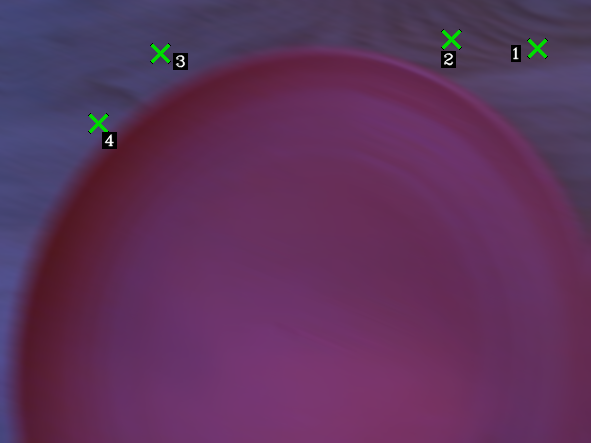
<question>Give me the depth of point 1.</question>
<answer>~0.192 meters</answer>
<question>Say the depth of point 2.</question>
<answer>~0.202 meters</answer>
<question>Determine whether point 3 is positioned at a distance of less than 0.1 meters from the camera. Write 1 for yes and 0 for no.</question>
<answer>0</answer>
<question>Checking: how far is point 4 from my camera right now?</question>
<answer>~0.243 meters</answer>
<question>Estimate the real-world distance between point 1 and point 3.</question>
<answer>~0.152 meters</answer>
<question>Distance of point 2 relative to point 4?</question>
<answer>~0.150 meters</answer>
